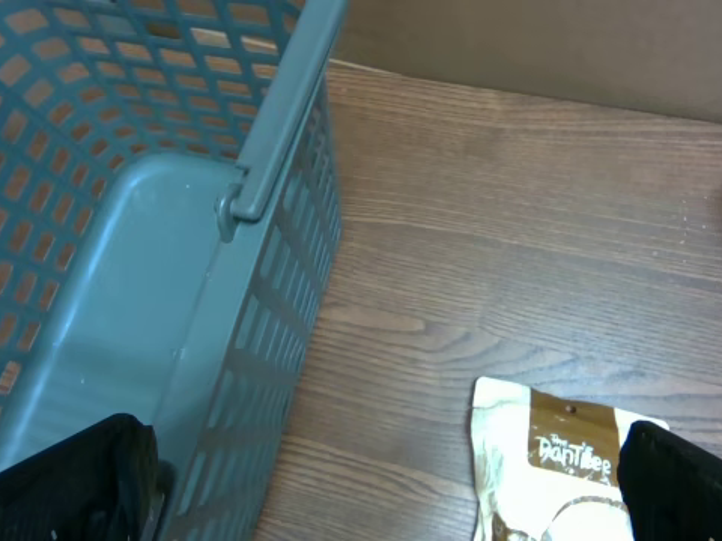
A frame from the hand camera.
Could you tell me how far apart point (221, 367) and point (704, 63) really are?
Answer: about 469 mm
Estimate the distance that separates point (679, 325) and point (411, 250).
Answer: about 239 mm
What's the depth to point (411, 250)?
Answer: about 454 mm
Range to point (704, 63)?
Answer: about 405 mm
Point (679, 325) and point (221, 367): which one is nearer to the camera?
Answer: point (221, 367)
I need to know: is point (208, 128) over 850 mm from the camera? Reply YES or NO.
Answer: NO
